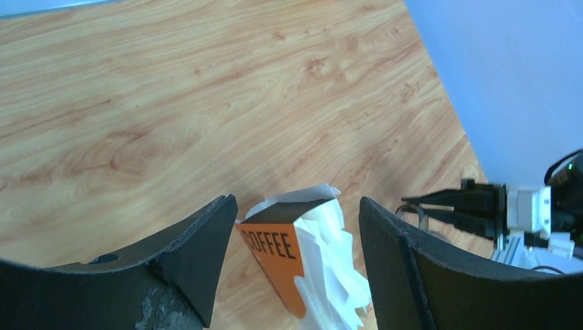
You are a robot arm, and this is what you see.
* **the surface at (462, 176) depth:** 675 millimeters
* **the surface at (173, 176) vs the surface at (376, 258) nearer:** the surface at (376, 258)
* **straight-line distance the surface at (52, 221) to the surface at (512, 157):** 907 millimeters
* **direct distance the surface at (462, 176)–the surface at (376, 258):** 658 millimeters
* **measured depth of the surface at (548, 136):** 675 millimeters
* **the surface at (379, 109)-to-surface at (512, 157) depth gap:** 202 millimeters
